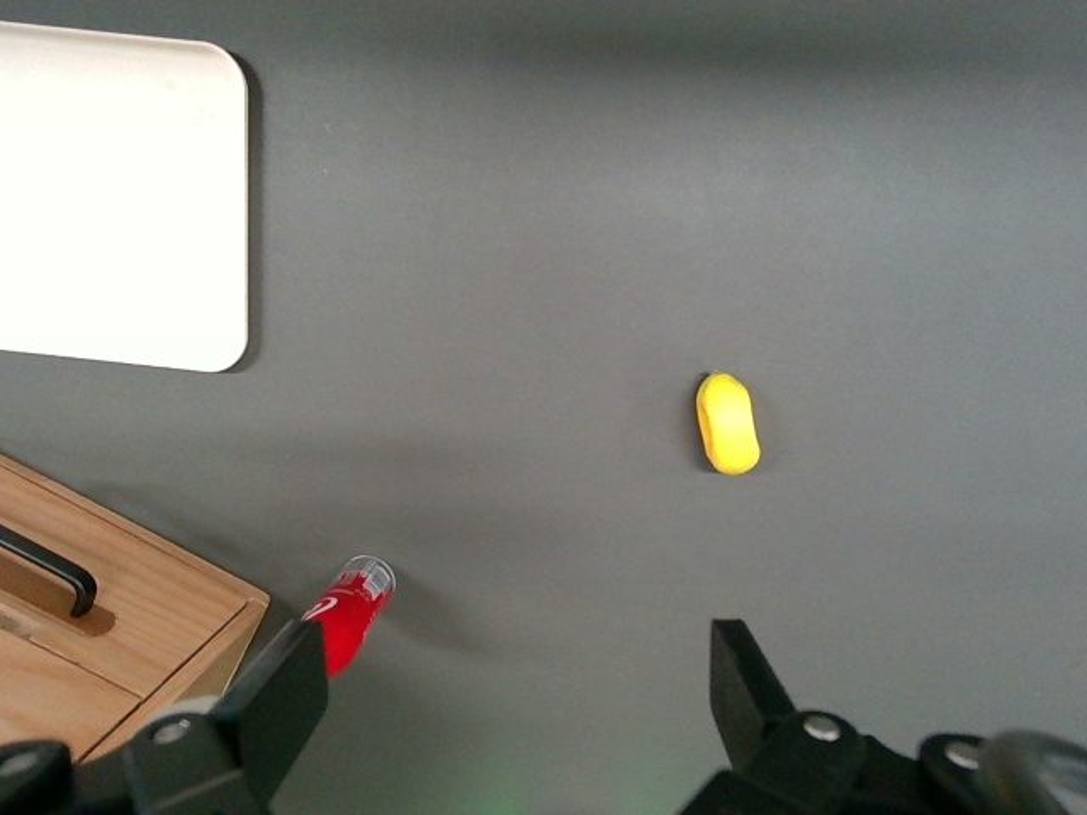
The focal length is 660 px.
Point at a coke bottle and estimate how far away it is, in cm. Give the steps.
Location: (349, 612)
Edge pixels: (324, 592), (370, 631)
Span in the image = sqrt((370 - 324)^2 + (631 - 592)^2) = 60 px
Real span ≈ 4.9 cm
Distance = focal length * real span / span in the image = 660 * 4.9 / 60 = 53.9 cm
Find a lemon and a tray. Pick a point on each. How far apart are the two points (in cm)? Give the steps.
Lemon: at (727, 423), depth ≈ 51.9 cm
Tray: at (119, 201), depth ≈ 54.8 cm
Gap across the image ≈ 53.8 cm
Depth gap = 54.8 - 51.9 = 2.9 cm
Total distance = sqrt(gap across the image^2 + depth gap^2) = sqrt(53.8^2 + 2.9^2) = 53.9 cm
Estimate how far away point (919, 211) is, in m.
0.53
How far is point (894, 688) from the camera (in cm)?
62.7
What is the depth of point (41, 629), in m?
0.47
